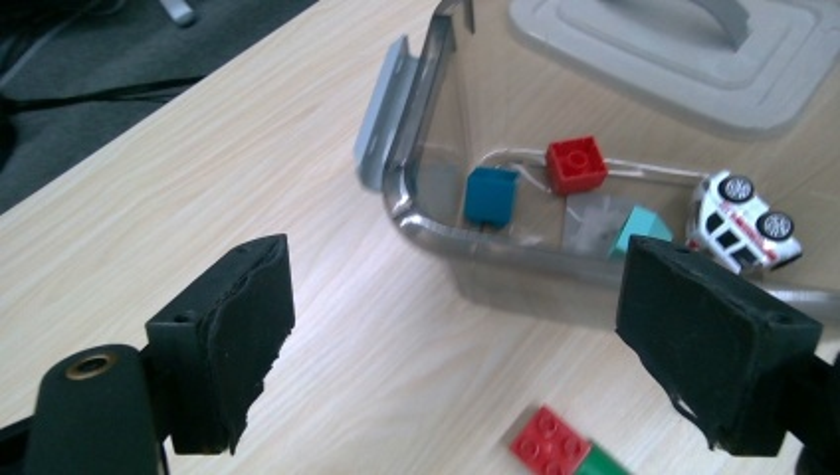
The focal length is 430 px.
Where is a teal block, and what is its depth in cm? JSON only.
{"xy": [492, 198], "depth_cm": 29.4}
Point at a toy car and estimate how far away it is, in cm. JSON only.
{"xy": [743, 220], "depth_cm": 24.4}
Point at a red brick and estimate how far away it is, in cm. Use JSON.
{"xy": [577, 165], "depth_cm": 30.4}
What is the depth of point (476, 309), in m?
0.284
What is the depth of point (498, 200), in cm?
29.3
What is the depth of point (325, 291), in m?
0.303
